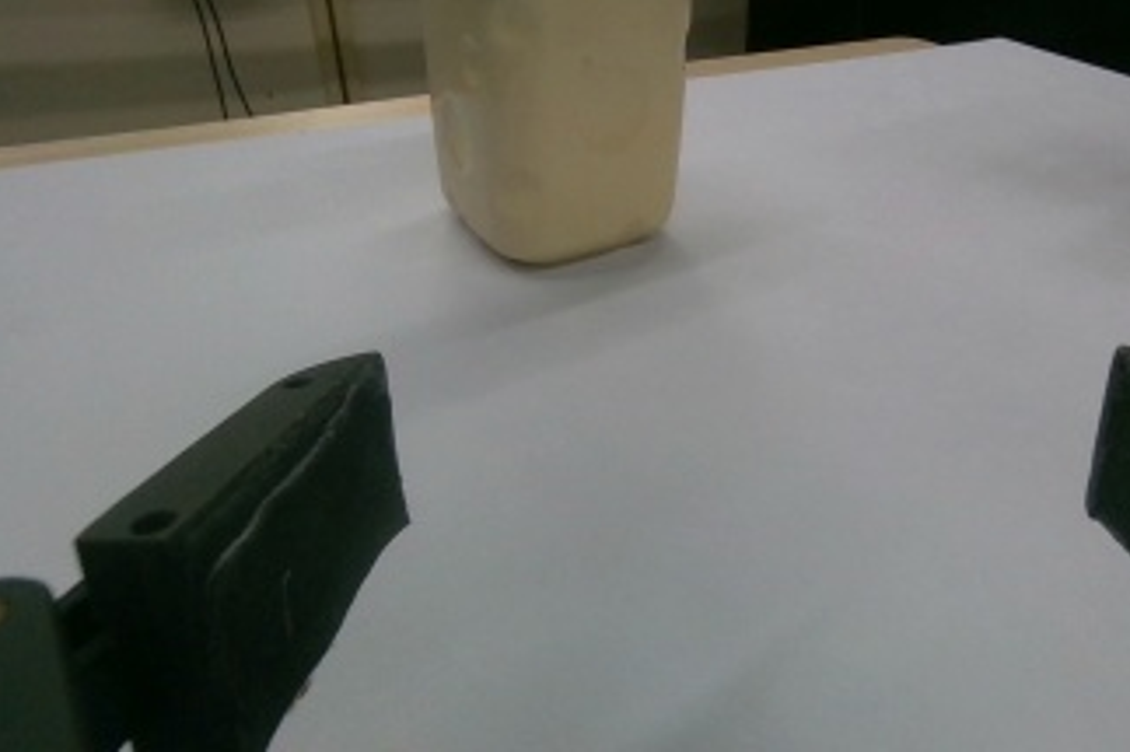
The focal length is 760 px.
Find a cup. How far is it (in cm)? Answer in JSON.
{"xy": [551, 43], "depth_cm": 24.6}
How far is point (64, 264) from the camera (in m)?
0.280
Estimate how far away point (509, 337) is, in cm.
26.0
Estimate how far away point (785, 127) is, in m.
0.457
